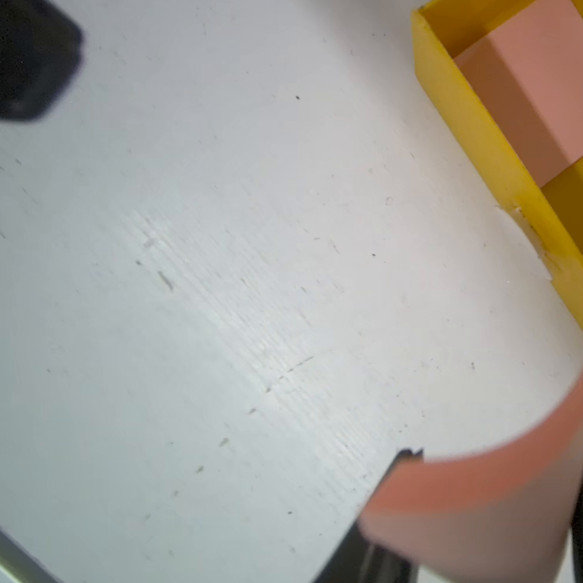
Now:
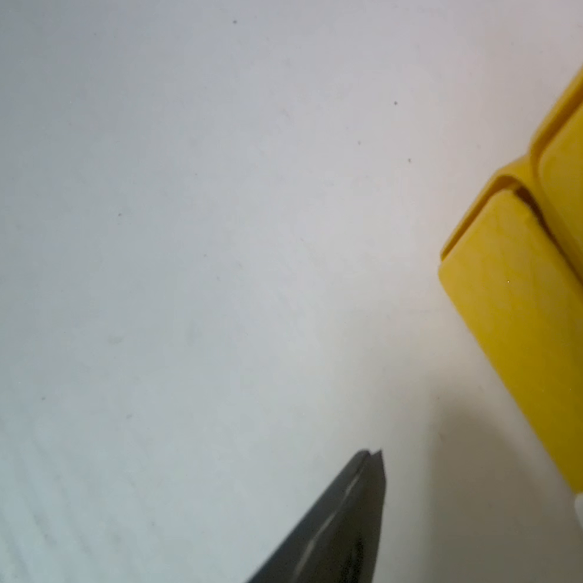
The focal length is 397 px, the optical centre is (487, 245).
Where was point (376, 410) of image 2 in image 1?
[575, 34]
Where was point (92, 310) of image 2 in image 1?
out of view
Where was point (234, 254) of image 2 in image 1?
out of view
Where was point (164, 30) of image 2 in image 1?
out of view
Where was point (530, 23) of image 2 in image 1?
out of view
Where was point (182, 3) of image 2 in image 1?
out of view
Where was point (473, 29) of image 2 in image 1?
out of view
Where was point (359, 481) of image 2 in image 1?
on the gripper
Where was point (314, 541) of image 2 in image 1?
on the gripper
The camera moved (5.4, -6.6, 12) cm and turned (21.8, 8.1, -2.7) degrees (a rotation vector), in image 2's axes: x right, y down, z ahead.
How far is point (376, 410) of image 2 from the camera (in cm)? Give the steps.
Match in image 1: (575, 34)
Lens distortion: small, but non-square pixels can throw off triangulation
Depth by eye ≈ 12.7 cm
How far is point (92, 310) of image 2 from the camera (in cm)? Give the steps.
Match in image 1: out of view, so can't triangulate
Depth by eye ≈ 10.9 cm
